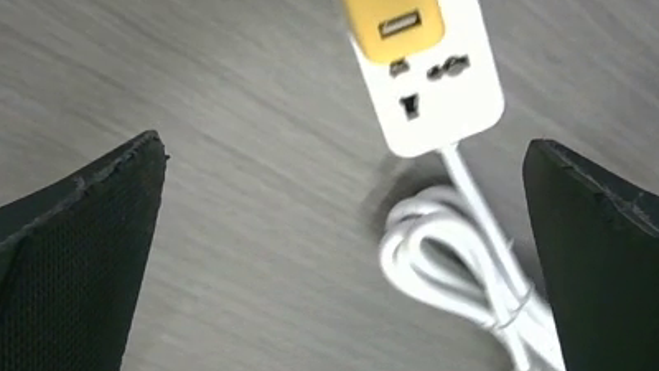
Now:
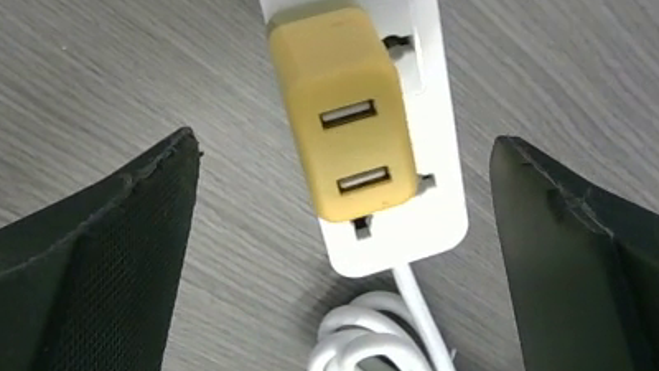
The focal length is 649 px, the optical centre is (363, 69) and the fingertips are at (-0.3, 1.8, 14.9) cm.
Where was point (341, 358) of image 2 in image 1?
[407, 242]
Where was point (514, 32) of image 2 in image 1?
out of view
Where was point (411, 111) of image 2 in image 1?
out of view
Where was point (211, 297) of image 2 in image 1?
[289, 199]
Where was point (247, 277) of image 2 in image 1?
[319, 180]
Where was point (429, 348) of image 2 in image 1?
[485, 231]
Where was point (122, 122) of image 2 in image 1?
[203, 40]
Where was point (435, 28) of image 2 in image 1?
out of view
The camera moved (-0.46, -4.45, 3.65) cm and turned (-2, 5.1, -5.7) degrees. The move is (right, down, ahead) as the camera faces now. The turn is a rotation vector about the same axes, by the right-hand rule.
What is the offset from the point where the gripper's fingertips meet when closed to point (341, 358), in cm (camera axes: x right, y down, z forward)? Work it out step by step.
Same point in image 1: (407, 242)
Lens distortion: small
Without the rotation = (407, 242) rotated by (2, -5.1, 5.7) degrees = (333, 218)
Shift in y = 218 - 358 = -140 px
Pixels from centre = 218 - 69 = 149 px
Depth = (focal length × move down - pixels from centre × move ahead) / shift = (649 × (-4.45) - 149 × 3.65) / (-140) = (-2888.05 - 543.85) / (-140) = -3431.9 / (-140) = 24.5 cm
Right of the camera = (x - centre x) × depth / focal length = (341 - 363) × 24.5 / 649 = -0.8 cm
Down from the camera = (y - centre y) × depth / focal length = (358 - 69) × 24.5 / 649 = 10.9 cm
Offset = (right, down, depth) - fingertips = (-0.8, 10.9, 24.5) - (-0.3, 1.8, 14.9) = (-0.5, 9.1, 9.6) cm
Would the fingertips close on that exact spot? no
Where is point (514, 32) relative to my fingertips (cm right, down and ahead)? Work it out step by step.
Same point in image 1: out of view, so can't triangulate
Estimated depth ≈ 22.9 cm
Right of the camera = (x - centre x) × depth / focal length = (514 - 363) × 22.9 / 649 = 5.3 cm
Down from the camera = (y - centre y) × depth / focal length = (32 - 69) × 22.9 / 649 = -1.3 cm
Offset = (right, down, depth) - fingertips = (5.3, -1.3, 22.9) - (-0.3, 1.8, 14.9) = (5.6, -3.1, 8.0) cm
Would the fingertips close on that exact spot? no
